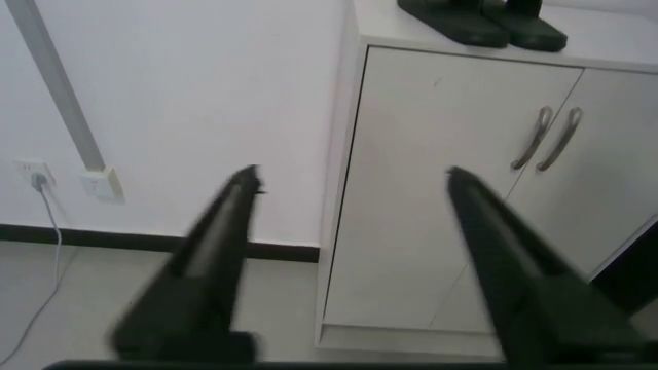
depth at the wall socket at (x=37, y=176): 22.5 inches
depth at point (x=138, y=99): 19.3 inches
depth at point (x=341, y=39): 17.3 inches
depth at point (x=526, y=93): 11.0 inches
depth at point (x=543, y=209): 14.4 inches
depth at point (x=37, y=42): 16.9 inches
